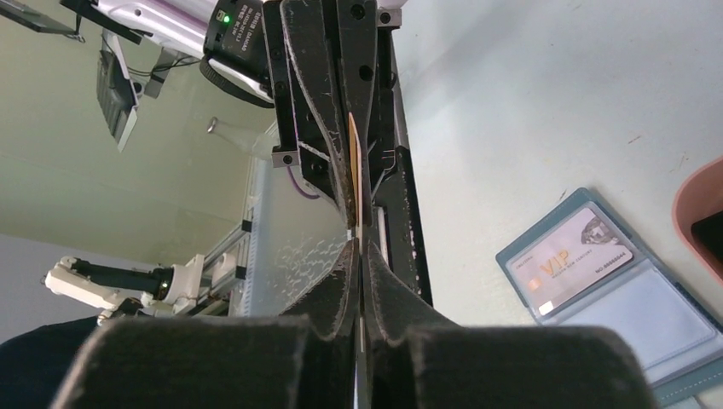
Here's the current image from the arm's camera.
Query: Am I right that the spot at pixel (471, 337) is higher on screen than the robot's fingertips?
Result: No
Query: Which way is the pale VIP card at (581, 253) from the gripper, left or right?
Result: Right
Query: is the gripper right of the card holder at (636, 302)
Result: No
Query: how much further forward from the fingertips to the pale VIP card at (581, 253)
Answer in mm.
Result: 75 mm
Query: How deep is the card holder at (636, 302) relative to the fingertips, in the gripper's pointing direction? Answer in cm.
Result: 2.9 cm
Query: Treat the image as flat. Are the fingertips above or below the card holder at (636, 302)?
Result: Above
